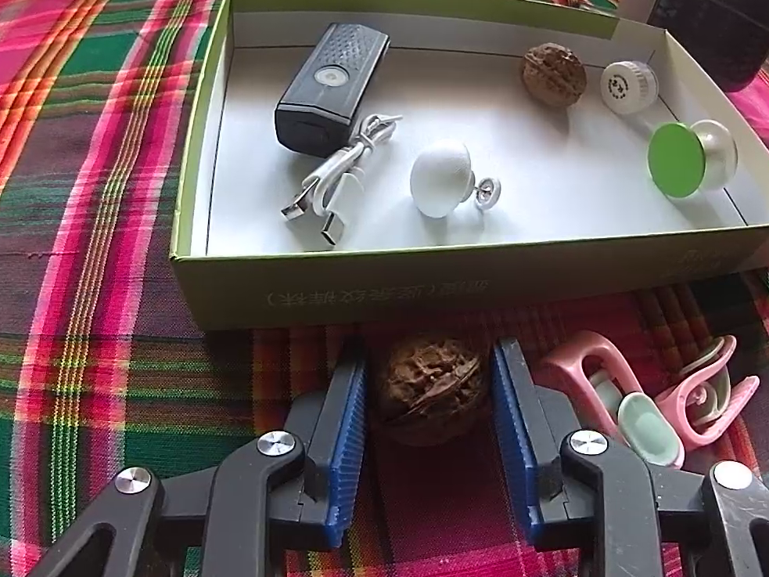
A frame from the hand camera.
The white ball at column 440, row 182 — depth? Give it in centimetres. 15.0
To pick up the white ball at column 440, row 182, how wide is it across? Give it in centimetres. 2.0
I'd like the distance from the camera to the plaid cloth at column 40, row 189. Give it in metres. 0.138
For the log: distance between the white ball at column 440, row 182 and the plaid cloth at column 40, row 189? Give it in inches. 5.9
